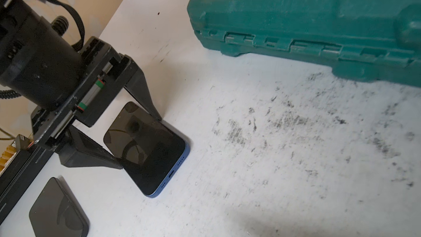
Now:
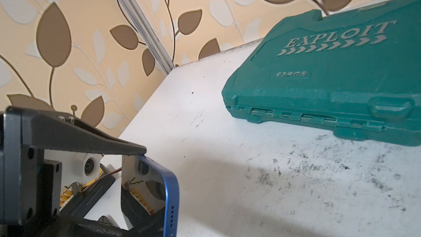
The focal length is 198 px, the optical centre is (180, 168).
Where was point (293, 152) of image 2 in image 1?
[276, 98]
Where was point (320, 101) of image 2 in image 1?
[322, 17]
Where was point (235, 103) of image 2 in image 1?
[205, 25]
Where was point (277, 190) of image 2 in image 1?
[250, 150]
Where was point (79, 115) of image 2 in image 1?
hidden
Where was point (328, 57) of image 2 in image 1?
out of view
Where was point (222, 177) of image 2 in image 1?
[186, 132]
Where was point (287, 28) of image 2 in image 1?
out of view
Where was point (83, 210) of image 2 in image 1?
[34, 169]
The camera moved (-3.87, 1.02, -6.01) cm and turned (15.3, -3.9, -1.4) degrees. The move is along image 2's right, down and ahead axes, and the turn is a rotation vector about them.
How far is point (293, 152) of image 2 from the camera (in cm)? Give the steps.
In image 1: (276, 98)
Lens distortion: small, but non-square pixels can throw off triangulation
Depth by eye ≈ 24.6 cm
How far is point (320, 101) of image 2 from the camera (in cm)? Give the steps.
In image 1: (322, 17)
Lens distortion: small, but non-square pixels can throw off triangulation
Depth by eye ≈ 20.9 cm
